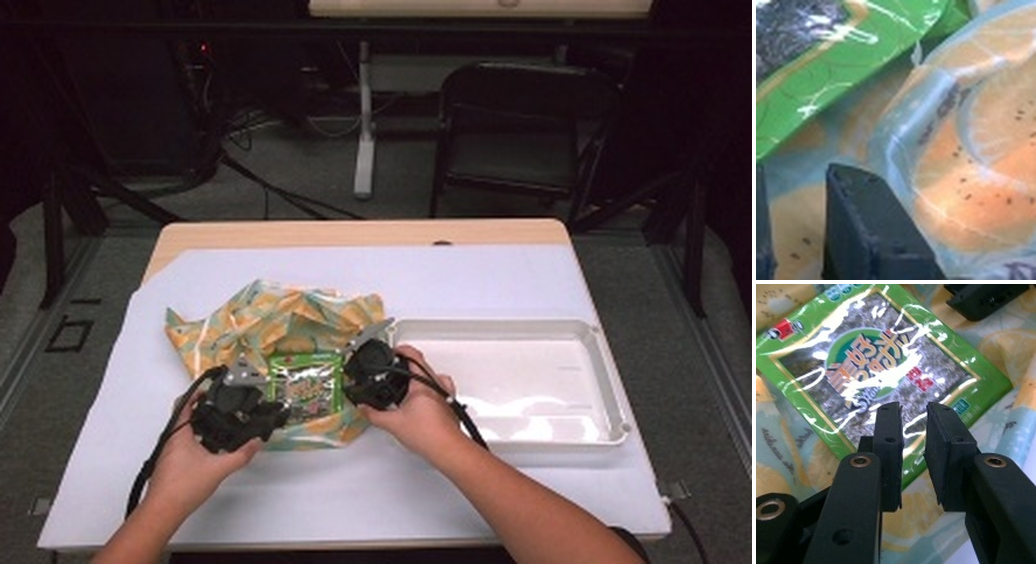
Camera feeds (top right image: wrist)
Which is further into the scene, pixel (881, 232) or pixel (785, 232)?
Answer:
Pixel (785, 232).
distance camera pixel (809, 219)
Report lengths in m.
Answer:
0.100 meters.
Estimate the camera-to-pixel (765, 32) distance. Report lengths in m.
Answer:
0.129 meters.
